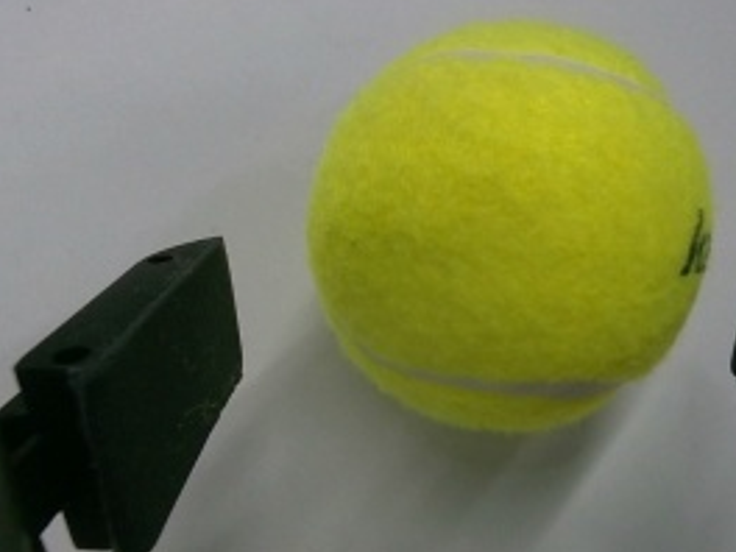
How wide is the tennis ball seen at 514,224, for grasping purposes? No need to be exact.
I'd estimate 6 centimetres.
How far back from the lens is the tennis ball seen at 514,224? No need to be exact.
Somewhere near 7 centimetres.
